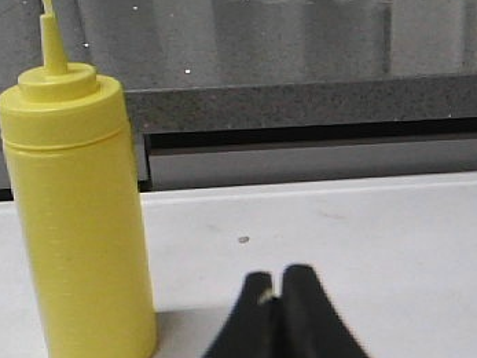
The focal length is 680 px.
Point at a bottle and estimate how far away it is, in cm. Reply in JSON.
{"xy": [80, 219], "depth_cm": 34.4}
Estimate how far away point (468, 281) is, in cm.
46.2
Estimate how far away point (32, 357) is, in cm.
41.1
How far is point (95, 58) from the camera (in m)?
0.672
